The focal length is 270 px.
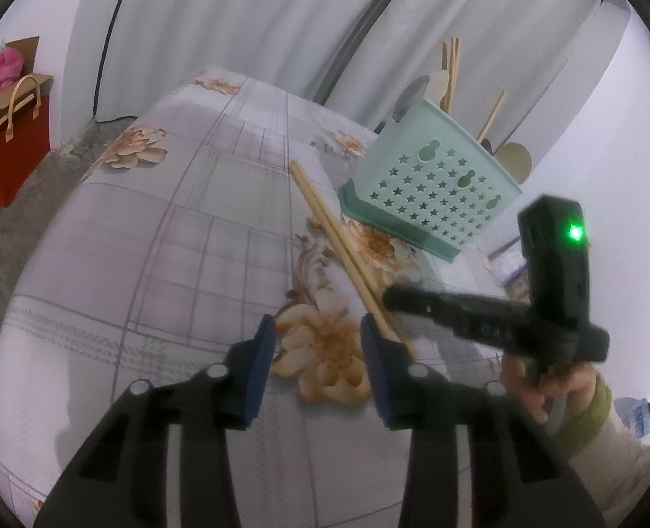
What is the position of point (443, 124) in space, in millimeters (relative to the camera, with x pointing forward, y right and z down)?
(195, 105, -122)

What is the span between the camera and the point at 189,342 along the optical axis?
0.12m

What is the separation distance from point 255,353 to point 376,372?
4.2 cm

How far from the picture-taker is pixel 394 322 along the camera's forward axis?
0.681 ft

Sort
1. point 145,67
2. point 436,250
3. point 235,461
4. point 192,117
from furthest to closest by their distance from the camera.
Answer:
point 145,67 > point 436,250 > point 192,117 > point 235,461

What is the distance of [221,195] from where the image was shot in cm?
19.5

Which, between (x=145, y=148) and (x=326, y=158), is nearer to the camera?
(x=145, y=148)

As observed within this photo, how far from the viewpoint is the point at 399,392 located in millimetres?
68

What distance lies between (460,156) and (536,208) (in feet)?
0.32

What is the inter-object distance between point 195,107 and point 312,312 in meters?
0.29

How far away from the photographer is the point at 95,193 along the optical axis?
128mm

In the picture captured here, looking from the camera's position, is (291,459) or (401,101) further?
(401,101)

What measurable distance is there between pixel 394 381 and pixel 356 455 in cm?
8.8

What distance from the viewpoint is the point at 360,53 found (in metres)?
0.77

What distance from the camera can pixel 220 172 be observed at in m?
0.21

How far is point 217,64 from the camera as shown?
76.6cm

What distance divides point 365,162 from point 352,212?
5.6 cm

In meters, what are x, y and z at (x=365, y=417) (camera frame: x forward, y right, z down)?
(0.141, 0.025, 0.093)

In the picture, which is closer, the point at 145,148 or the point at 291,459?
the point at 291,459

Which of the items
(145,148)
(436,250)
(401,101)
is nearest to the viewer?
(145,148)

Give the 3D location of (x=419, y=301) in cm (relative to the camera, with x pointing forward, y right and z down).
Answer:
(18.1, 6.7, 2.7)

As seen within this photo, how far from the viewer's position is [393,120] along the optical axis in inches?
8.94

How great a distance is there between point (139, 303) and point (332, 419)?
0.12 meters
